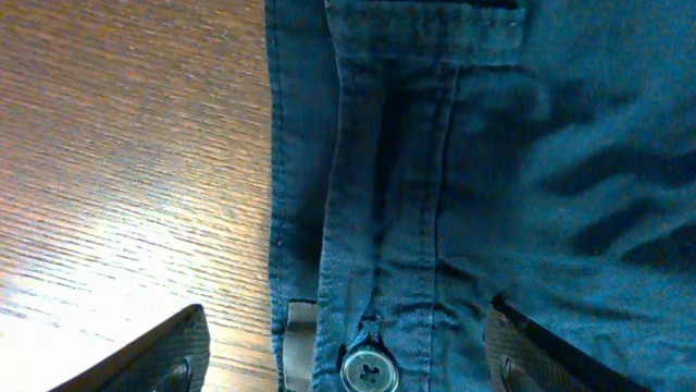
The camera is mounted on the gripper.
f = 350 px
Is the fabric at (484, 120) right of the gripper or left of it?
right
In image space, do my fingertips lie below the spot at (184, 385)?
no
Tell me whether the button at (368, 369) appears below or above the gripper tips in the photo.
below
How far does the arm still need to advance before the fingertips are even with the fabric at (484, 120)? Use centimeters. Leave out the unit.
2.5
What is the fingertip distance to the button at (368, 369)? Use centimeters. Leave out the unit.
2.9
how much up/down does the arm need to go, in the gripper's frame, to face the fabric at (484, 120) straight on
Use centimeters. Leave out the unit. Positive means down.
-4.9
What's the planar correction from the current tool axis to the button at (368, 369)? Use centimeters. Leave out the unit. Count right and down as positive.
0.7, 2.7
